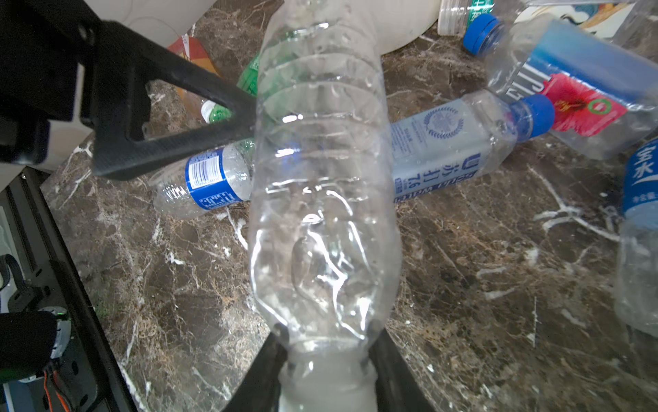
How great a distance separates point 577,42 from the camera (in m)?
0.184

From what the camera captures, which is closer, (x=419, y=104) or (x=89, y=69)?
(x=89, y=69)

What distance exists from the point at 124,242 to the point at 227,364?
0.207 meters

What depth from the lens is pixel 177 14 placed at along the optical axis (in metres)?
0.437

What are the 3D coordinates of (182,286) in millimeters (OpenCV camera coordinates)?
(-163, 87, 256)

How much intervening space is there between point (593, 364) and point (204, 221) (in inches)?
14.35

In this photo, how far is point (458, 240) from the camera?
20.6 centimetres

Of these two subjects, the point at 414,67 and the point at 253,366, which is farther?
the point at 414,67

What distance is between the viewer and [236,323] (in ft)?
0.752

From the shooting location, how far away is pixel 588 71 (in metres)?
0.172

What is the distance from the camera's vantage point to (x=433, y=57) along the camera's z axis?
27.1cm

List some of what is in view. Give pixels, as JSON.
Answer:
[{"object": "clear bottle", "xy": [320, 178]}]

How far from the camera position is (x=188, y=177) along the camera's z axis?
0.748 ft

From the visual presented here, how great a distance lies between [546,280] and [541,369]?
61 mm

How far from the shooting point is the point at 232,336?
0.743 feet

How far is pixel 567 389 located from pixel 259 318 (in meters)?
0.244

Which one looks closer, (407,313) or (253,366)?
(253,366)

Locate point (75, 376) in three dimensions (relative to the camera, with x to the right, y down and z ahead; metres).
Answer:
(-0.268, 0.171, 0.243)
